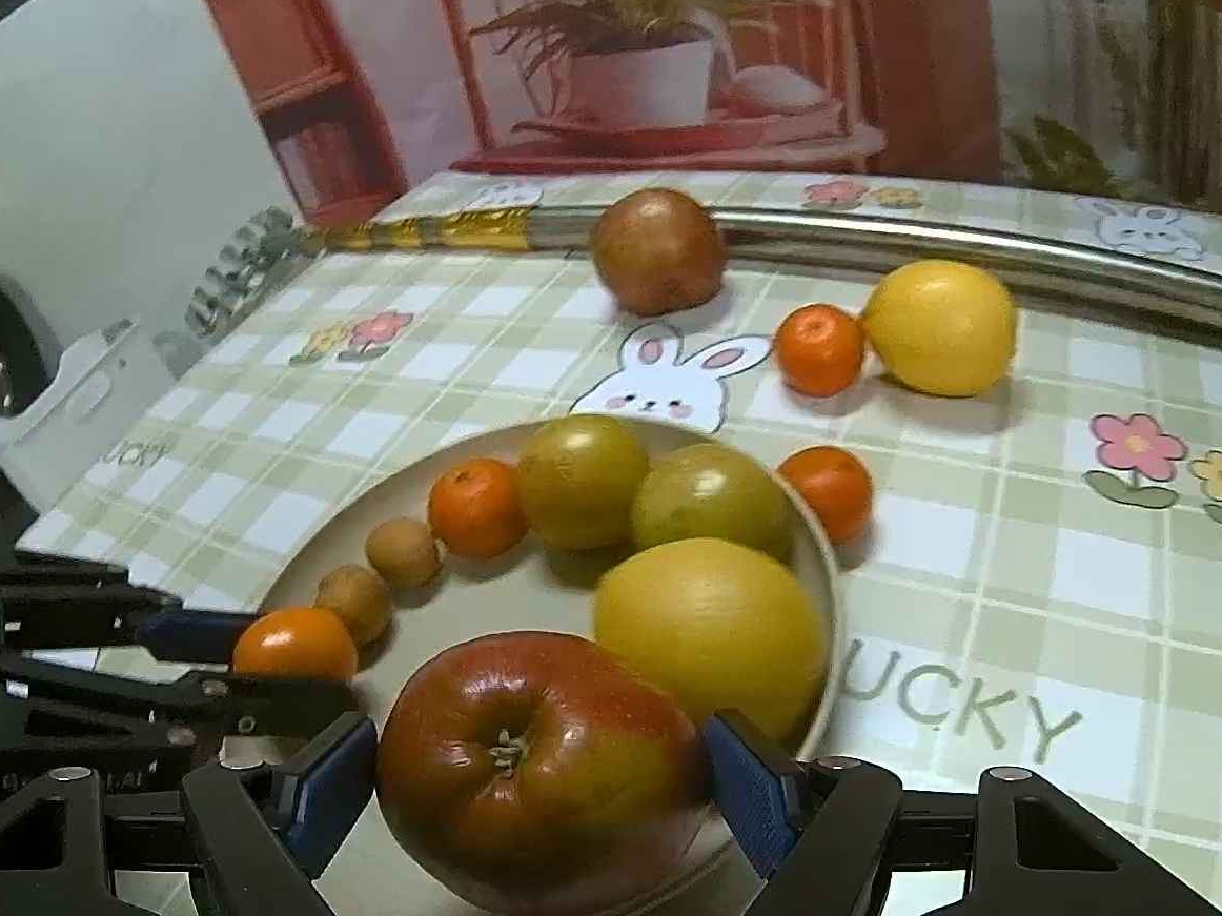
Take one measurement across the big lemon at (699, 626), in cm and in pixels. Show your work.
Physical size ≈ 6.3 cm
Edge pixels: (596, 590), (827, 671)
Apparent size = √((827 - 596)² + (671 - 590)²) = 245 px
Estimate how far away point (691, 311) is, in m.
0.38
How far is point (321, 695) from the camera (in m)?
0.22
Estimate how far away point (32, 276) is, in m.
1.28
